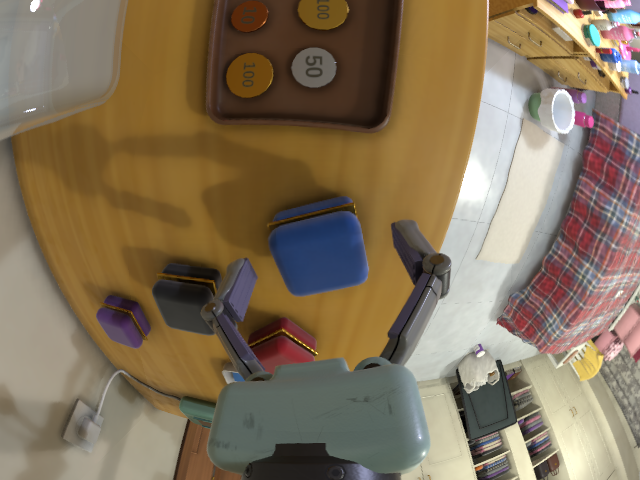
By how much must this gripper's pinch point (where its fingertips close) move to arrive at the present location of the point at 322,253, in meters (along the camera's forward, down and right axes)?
(0.000, -0.002, 0.001)

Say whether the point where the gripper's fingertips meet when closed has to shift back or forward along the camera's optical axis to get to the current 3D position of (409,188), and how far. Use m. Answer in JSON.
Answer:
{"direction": "forward", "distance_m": 0.020}

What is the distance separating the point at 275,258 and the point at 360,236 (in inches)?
1.88

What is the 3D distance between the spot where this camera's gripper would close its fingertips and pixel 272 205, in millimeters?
51

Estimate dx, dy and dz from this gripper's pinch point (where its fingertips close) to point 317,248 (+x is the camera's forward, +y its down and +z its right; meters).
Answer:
(-0.002, -0.005, -0.001)

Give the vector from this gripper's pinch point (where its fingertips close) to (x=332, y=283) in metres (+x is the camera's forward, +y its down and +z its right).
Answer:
(0.010, 0.016, 0.007)

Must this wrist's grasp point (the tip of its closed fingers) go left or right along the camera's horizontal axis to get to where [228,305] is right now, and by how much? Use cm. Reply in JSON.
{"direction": "left", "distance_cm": 4.3}

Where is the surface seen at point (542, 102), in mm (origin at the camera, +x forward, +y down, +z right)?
(666, -636, 1030)

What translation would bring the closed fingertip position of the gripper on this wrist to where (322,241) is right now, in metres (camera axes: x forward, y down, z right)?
(-0.004, -0.008, 0.001)

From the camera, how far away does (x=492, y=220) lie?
3.680 feet

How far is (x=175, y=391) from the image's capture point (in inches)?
13.09

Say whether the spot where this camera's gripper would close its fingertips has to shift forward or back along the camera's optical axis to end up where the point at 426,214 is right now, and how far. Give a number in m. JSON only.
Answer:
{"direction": "forward", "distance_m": 0.029}

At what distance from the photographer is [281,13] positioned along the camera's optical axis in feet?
0.301

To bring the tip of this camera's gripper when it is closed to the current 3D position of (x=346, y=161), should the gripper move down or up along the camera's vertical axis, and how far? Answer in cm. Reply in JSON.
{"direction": "up", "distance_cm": 5.6}

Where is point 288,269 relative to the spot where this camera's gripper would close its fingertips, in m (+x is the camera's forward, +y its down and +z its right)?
(0.005, 0.007, -0.017)

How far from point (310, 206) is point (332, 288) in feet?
0.166

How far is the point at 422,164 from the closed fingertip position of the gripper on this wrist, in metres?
0.087

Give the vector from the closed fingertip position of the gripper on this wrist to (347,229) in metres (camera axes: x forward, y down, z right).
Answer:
(-0.006, -0.014, 0.014)

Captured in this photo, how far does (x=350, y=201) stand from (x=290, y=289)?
63mm

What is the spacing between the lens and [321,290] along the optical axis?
143 mm
